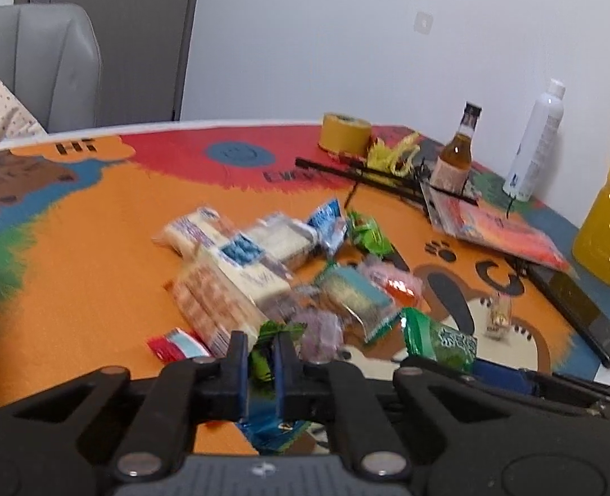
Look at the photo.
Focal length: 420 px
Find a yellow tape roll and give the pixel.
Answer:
(x=344, y=132)
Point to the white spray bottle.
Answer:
(x=537, y=142)
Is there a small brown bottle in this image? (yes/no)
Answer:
yes
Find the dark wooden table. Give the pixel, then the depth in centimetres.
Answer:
no dark wooden table visible
